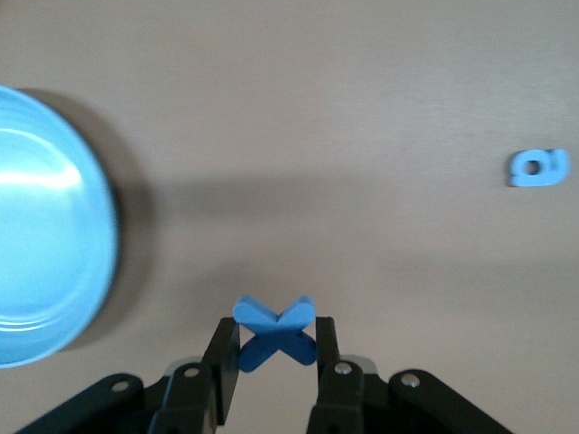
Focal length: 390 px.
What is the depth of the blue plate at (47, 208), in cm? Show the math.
Real span ≈ 16.2 cm
Edge pixels: (48, 354), (49, 109)
Span in the image = √((49 − 48)² + (354 − 109)²) = 245 px
Depth = focal length × real span / span in the image = 390 × 16.2 / 245 = 25.8 cm
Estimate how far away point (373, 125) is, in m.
0.256
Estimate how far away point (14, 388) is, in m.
0.299
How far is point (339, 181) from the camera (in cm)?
26.1
